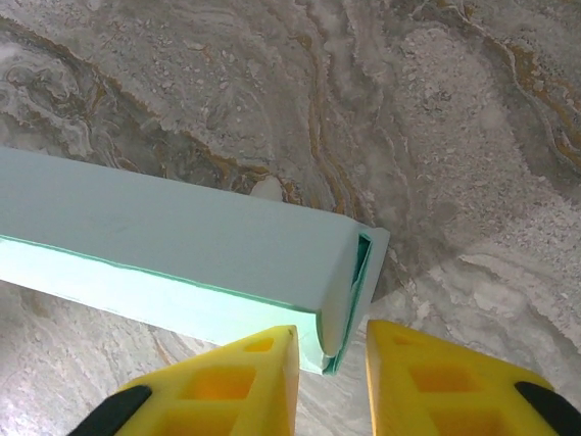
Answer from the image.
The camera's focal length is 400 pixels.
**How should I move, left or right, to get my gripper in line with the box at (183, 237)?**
left

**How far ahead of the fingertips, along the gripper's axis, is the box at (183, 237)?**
about 1.2 cm

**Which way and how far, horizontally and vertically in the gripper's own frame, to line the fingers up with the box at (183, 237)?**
3.6 cm to the left; 2.1 cm up

